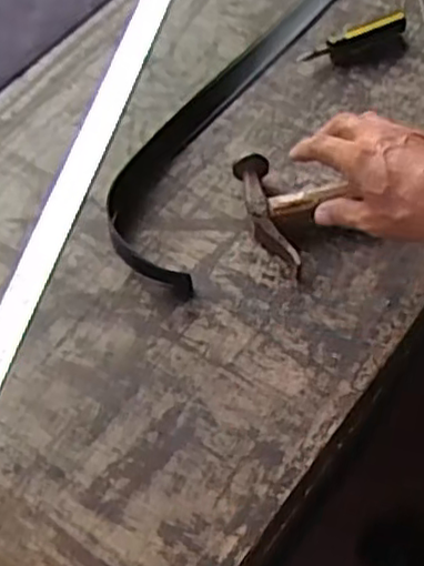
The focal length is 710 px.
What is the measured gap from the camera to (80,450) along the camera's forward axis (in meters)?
0.55

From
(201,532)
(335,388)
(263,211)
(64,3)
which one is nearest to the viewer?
(201,532)

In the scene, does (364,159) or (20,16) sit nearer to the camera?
(364,159)

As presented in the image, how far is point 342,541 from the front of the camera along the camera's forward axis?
1.19 meters

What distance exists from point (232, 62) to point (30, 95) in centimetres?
20.1

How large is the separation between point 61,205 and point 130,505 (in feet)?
0.95

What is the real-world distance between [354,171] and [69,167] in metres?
0.29

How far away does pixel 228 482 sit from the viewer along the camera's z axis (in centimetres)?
52.3

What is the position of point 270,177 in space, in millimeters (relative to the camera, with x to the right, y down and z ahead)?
(56, -94, 688)

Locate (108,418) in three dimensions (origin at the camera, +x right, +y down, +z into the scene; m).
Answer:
(-0.082, 0.109, 0.561)

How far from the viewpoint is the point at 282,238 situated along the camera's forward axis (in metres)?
0.62

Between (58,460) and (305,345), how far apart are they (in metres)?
0.22

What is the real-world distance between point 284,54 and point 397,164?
1.021 ft

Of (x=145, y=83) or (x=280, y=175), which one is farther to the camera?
(x=145, y=83)

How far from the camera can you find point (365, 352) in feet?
1.91

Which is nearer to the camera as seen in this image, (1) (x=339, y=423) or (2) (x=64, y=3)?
(1) (x=339, y=423)

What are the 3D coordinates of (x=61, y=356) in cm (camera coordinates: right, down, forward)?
(-12.2, 6.3, 59.6)

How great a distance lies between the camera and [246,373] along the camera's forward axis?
576mm

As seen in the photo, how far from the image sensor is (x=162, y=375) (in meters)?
0.58

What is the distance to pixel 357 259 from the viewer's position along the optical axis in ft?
2.08

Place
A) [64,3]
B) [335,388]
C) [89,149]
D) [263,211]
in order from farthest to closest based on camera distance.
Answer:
1. [64,3]
2. [89,149]
3. [263,211]
4. [335,388]

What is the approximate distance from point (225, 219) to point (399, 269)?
162mm

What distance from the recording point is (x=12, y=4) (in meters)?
0.84
